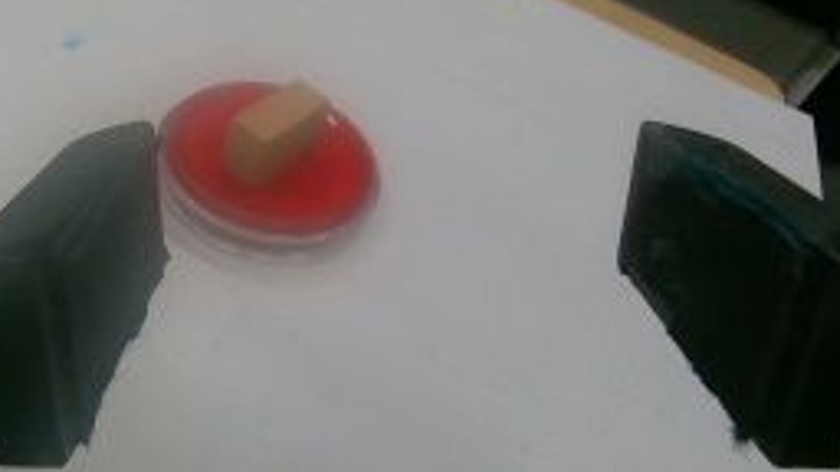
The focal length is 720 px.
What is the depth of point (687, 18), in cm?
167.2
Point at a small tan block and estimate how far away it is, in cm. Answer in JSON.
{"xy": [277, 126], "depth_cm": 22.6}
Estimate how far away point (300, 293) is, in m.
0.23
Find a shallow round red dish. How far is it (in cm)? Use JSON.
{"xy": [306, 204], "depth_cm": 23.6}
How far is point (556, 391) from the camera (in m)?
0.23
